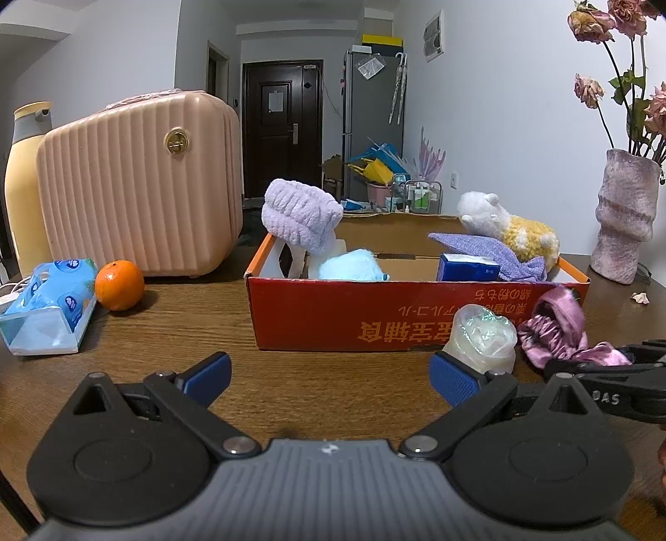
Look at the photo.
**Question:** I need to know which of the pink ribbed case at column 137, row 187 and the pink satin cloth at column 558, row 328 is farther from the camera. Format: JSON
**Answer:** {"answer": "pink ribbed case"}

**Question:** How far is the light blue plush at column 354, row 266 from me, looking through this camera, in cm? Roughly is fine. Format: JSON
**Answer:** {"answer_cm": 28}

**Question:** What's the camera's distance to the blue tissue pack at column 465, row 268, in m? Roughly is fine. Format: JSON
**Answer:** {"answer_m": 0.25}

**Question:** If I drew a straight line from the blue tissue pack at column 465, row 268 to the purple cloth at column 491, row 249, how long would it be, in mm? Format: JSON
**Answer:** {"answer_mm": 67}

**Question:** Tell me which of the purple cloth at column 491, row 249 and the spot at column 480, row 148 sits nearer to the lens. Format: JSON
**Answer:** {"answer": "purple cloth at column 491, row 249"}

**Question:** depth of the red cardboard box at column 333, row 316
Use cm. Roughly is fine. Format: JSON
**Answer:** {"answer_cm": 24}

